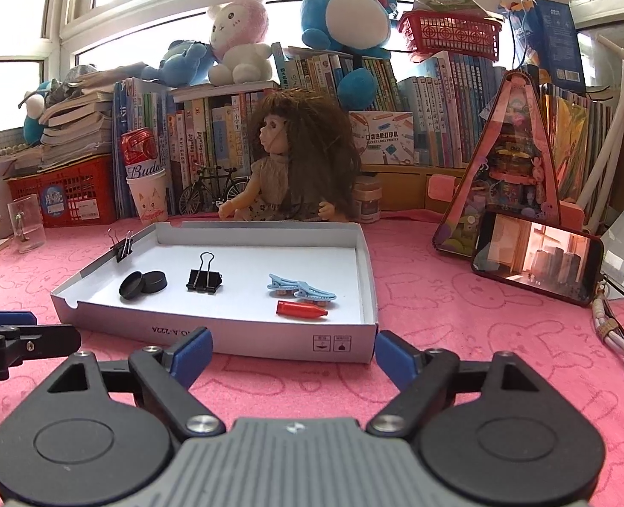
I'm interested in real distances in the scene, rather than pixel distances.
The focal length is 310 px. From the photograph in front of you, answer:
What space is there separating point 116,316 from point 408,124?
53.4cm

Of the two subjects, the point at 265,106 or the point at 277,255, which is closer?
the point at 277,255

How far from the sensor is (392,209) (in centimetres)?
56.5

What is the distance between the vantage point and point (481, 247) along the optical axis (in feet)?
1.139

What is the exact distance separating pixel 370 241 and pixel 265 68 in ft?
1.345

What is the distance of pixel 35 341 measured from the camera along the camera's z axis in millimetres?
124

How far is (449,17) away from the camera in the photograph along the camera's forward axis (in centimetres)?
45.7

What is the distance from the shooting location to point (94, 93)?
48.3cm

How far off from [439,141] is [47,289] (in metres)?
0.679

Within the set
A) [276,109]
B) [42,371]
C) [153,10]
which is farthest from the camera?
[153,10]

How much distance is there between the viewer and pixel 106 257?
1.083 ft

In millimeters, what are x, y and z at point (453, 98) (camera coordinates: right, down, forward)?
(273, -295, 514)

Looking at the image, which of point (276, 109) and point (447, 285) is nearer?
point (447, 285)

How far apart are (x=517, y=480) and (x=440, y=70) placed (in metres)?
0.627

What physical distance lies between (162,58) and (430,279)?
2.320 feet

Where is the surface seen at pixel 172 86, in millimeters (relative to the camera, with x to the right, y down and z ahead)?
(-295, -361, 572)

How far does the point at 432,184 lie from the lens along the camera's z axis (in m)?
0.425

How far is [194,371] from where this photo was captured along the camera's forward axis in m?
0.104

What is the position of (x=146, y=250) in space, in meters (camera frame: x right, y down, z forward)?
(-0.238, -0.004, 0.416)

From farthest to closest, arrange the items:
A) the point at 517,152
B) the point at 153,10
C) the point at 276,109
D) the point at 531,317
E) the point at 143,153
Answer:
1. the point at 153,10
2. the point at 143,153
3. the point at 276,109
4. the point at 517,152
5. the point at 531,317

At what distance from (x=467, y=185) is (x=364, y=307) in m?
0.215

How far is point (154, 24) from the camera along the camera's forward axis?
0.630m

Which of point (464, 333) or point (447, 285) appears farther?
point (447, 285)
